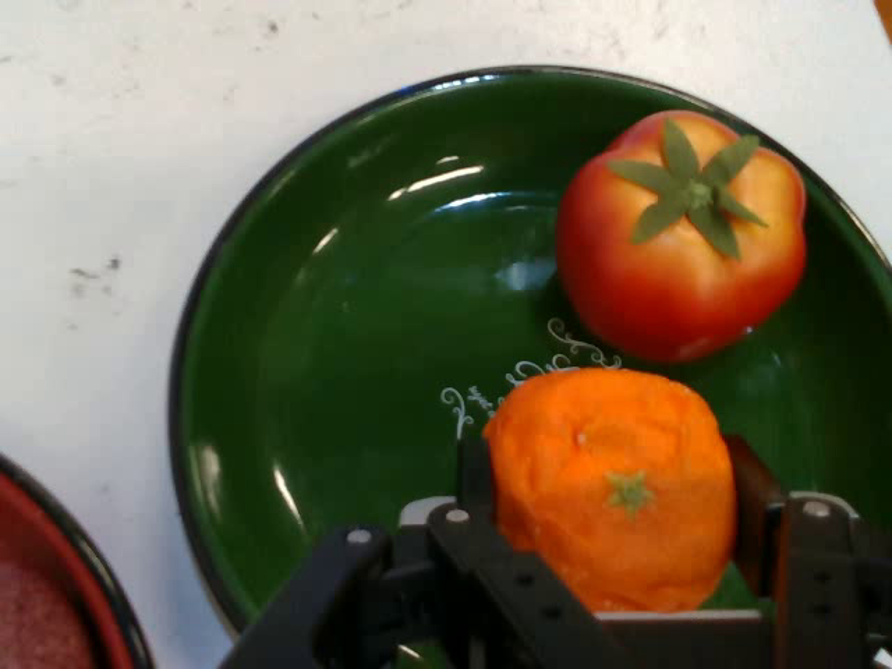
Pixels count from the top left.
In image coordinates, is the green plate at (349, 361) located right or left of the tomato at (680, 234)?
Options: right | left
left
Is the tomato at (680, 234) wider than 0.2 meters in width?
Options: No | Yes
No
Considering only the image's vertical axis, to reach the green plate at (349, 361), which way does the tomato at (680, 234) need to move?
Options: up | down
down
